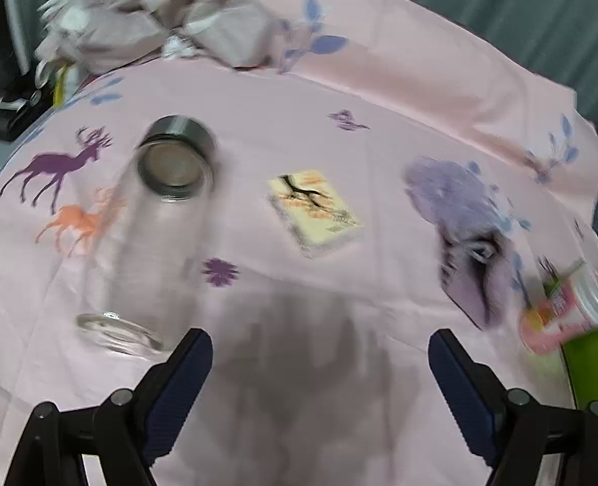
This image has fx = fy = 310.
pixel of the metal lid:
(175, 162)
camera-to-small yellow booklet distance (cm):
24.3
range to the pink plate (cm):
Not visible
